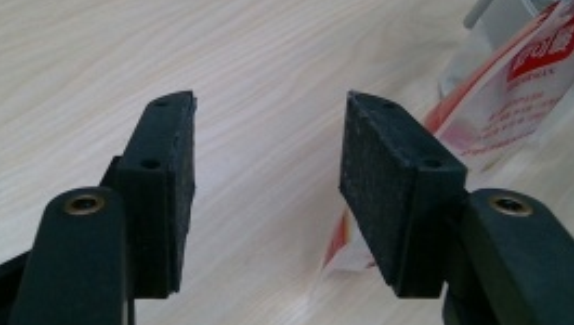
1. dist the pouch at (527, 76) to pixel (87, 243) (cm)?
15.0 cm.
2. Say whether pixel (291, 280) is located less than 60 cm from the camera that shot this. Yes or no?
Yes.
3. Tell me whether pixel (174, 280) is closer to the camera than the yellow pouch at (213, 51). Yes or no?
No yellow pouch in this image.
